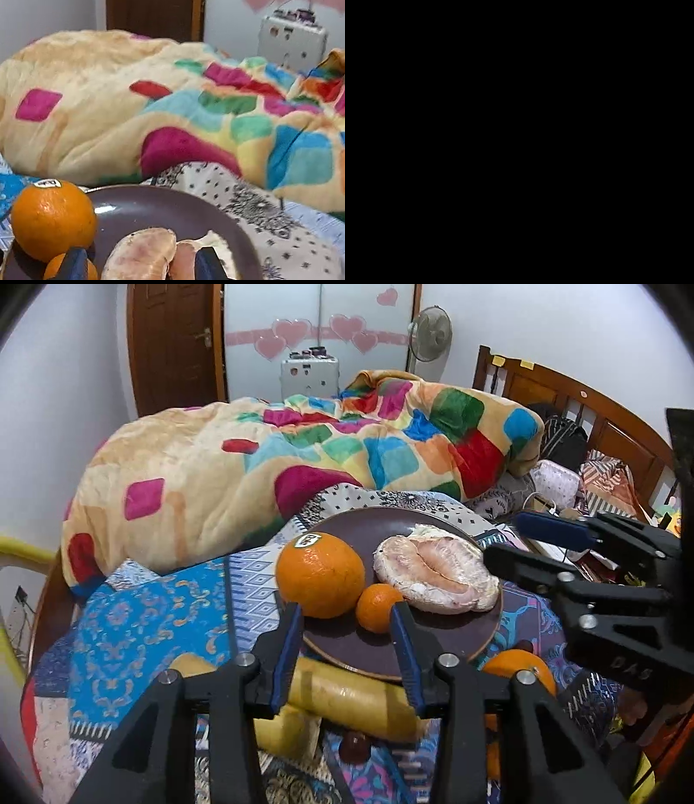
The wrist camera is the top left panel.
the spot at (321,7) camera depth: 164.7 cm
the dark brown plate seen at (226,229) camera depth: 24.7 cm
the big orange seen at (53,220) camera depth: 19.3 cm
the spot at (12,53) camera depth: 163.3 cm
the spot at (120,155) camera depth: 45.4 cm
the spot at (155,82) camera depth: 67.2 cm
